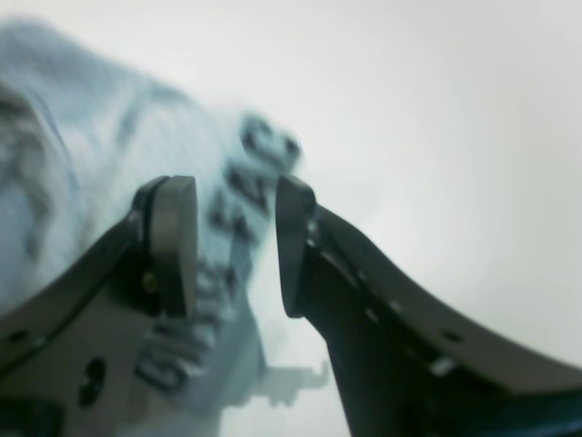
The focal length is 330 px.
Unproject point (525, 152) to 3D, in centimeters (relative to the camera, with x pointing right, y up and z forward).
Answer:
(16.9, 4.8, 26.1)

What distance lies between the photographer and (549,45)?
0.270 m

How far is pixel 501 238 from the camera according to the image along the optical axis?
0.828ft

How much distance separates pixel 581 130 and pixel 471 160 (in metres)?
0.085

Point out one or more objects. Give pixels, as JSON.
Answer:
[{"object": "T-shirt", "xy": [47, 181]}]

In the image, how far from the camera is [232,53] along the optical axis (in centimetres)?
24.7

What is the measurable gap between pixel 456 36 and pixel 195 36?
197 mm

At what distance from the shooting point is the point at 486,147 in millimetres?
260

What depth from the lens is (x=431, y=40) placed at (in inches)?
10.28

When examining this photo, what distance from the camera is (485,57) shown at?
0.264 meters

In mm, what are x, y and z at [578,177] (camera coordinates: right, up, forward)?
(205, 29, 260)

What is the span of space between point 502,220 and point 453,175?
0.151 ft

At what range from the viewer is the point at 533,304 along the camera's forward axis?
0.249 m

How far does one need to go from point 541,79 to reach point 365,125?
0.138 metres

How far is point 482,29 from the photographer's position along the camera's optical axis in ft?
0.871
